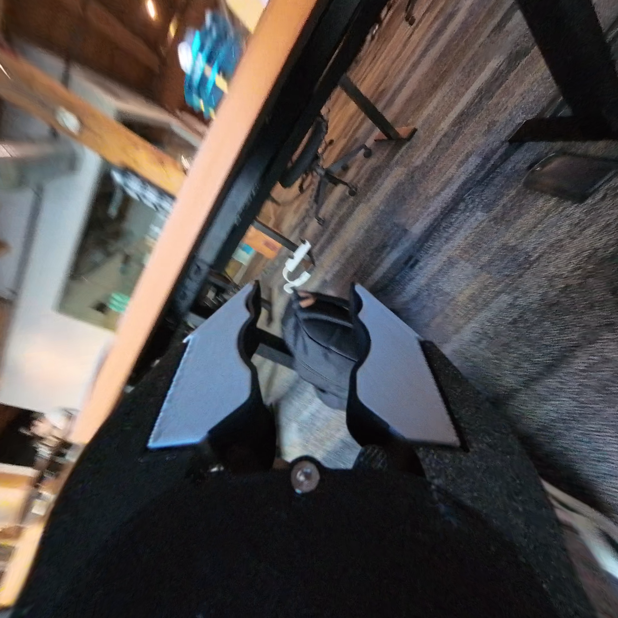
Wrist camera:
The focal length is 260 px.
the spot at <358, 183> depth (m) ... 1.95
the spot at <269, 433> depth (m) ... 1.35
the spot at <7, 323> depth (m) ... 4.53
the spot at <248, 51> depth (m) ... 0.22
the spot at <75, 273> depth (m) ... 4.38
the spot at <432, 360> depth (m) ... 0.08
